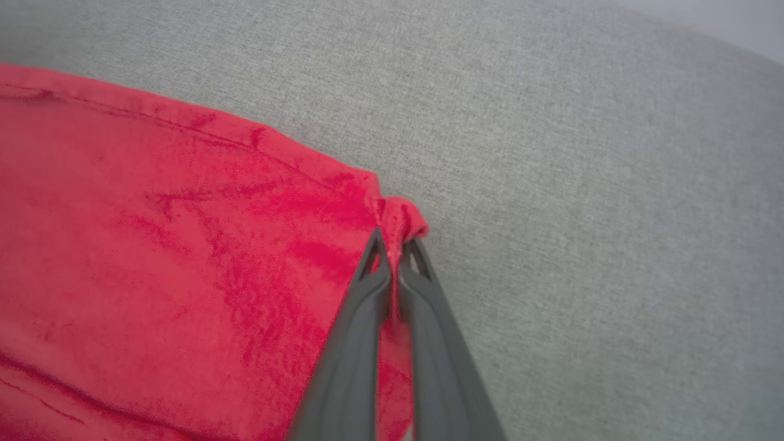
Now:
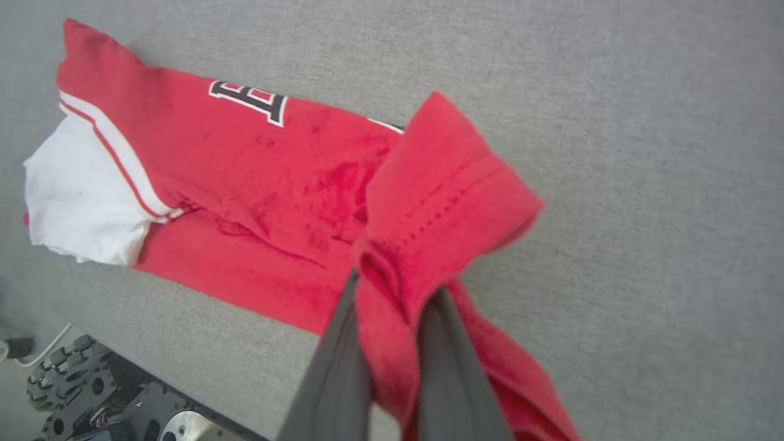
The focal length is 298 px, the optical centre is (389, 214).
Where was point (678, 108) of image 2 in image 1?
[628, 349]
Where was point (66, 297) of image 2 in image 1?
out of view
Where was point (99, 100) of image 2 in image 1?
out of view
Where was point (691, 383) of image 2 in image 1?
out of view
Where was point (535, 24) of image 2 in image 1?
[482, 214]
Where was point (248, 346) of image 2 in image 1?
out of view
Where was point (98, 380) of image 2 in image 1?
out of view
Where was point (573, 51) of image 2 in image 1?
[522, 259]
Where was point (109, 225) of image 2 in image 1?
out of view
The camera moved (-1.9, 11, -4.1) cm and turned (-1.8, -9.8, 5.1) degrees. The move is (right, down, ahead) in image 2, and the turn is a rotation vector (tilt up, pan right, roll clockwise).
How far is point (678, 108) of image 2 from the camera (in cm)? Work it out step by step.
Same point in image 1: (628, 349)
Lens distortion: too large to triangulate
Depth ≈ 16.0 cm
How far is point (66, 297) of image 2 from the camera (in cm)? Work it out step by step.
Same point in image 1: out of view, so can't triangulate
Depth ≈ 23.6 cm
